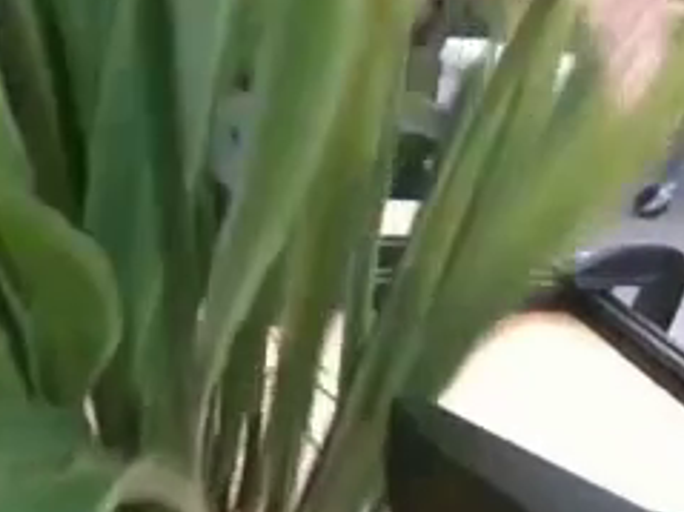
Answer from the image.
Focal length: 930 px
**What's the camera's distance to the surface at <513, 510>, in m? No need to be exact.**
0.08 metres

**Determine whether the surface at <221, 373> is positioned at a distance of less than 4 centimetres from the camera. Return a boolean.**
false

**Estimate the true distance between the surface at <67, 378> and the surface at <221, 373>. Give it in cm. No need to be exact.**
2 centimetres

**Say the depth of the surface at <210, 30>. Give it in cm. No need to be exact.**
9 centimetres

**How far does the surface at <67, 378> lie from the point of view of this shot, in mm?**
92 millimetres

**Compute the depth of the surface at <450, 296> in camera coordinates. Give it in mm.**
114 millimetres

